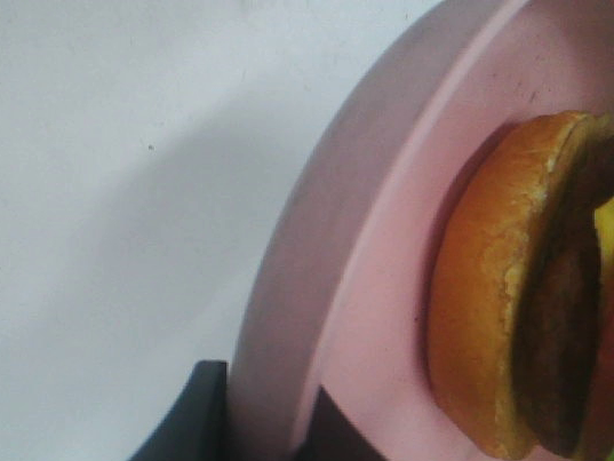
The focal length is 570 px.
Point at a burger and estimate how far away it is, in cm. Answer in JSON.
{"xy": [500, 297], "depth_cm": 13.4}
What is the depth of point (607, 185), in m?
0.131
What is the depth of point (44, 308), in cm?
25.0
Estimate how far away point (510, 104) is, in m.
0.141
